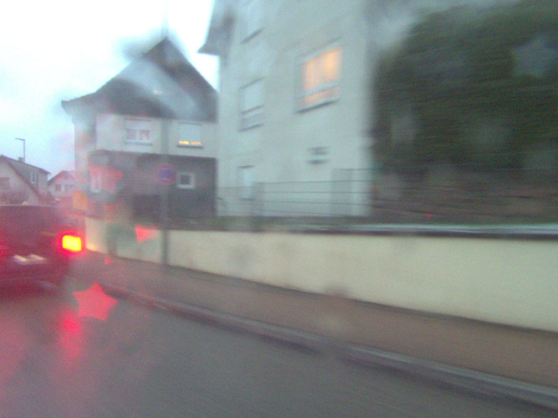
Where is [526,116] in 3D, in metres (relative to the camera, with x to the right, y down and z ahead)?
(3.94, -1.42, 6.69)

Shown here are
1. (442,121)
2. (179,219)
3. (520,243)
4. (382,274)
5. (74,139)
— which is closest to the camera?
(520,243)

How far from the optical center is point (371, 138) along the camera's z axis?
9.08m

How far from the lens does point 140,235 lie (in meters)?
13.6

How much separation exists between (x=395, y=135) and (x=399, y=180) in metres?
0.92

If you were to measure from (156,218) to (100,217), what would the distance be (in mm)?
4090

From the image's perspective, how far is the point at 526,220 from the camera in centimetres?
689

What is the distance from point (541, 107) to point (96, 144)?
2197 cm

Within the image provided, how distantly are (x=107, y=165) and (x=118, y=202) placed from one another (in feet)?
4.84

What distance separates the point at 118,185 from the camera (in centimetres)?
1628

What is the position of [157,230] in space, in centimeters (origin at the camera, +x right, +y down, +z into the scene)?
(-402, 69, 1340)

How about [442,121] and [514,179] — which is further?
[442,121]

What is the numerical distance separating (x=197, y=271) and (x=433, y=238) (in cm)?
657

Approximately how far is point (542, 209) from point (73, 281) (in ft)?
27.5

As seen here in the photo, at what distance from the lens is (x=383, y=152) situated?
9.21 metres

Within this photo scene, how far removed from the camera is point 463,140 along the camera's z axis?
753 centimetres

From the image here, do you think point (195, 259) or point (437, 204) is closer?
point (437, 204)

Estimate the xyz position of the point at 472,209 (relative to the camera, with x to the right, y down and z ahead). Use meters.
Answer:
(3.52, 0.01, 7.59)

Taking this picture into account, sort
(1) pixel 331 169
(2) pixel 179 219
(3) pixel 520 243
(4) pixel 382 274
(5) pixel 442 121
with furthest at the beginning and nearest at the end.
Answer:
1. (2) pixel 179 219
2. (1) pixel 331 169
3. (5) pixel 442 121
4. (4) pixel 382 274
5. (3) pixel 520 243

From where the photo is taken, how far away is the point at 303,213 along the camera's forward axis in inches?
445

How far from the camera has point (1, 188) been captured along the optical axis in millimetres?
50053

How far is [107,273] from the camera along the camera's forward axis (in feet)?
38.0

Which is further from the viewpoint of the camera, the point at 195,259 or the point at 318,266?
the point at 195,259
